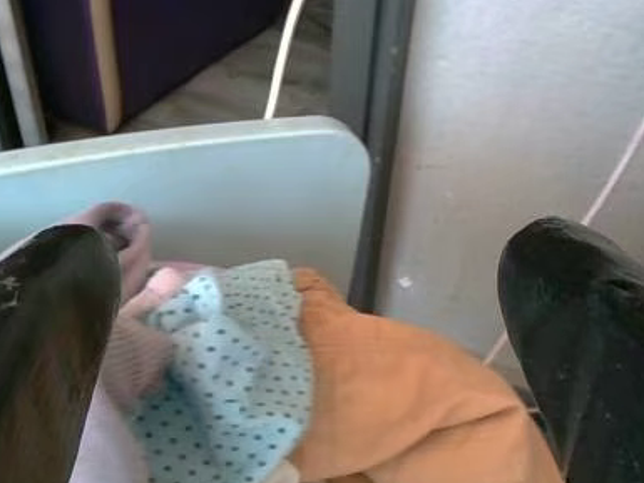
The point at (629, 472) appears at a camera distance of 7 cm.
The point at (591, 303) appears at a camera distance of 8 cm.
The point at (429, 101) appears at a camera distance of 73 cm.
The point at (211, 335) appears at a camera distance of 25 cm.
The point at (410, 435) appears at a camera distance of 26 cm.
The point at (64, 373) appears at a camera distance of 8 cm.
